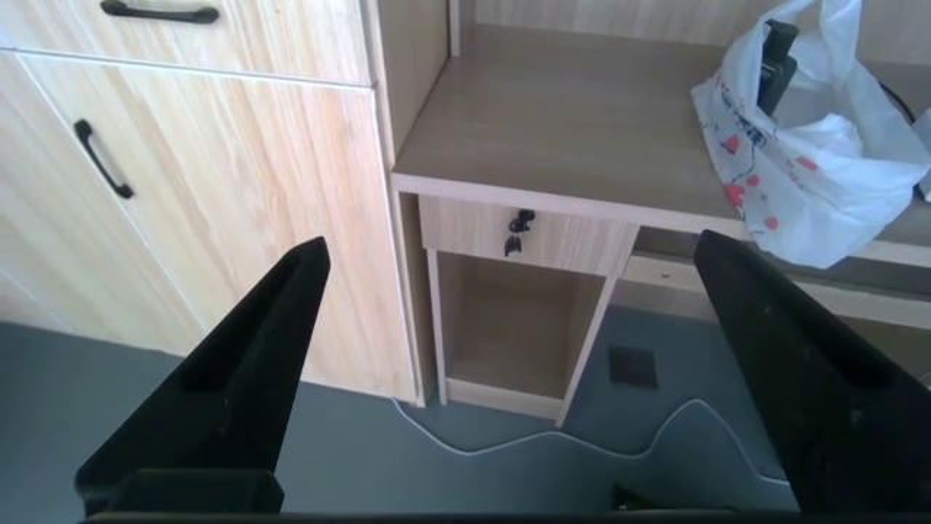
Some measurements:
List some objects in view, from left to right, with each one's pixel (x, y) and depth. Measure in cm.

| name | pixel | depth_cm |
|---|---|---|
| light wooden cabinet | [73, 261] | 83.2 |
| light wooden cabinet | [227, 175] | 61.5 |
| white plastic bag | [813, 182] | 46.6 |

